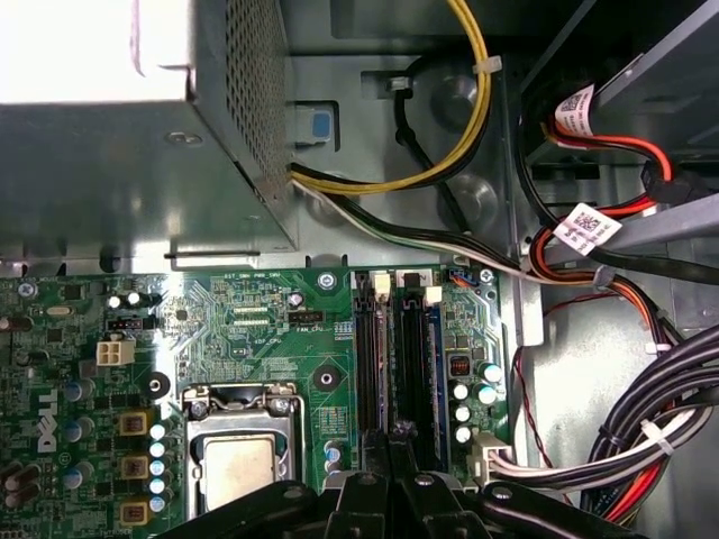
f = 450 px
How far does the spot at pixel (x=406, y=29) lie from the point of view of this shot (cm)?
20.4 centimetres.
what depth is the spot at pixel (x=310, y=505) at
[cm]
9.7 centimetres.
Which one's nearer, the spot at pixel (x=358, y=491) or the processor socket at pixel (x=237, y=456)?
The spot at pixel (x=358, y=491).
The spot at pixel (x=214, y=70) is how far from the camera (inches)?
2.9 inches.
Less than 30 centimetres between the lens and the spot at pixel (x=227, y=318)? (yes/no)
Yes.
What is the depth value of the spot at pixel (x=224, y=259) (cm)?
20.5 centimetres.
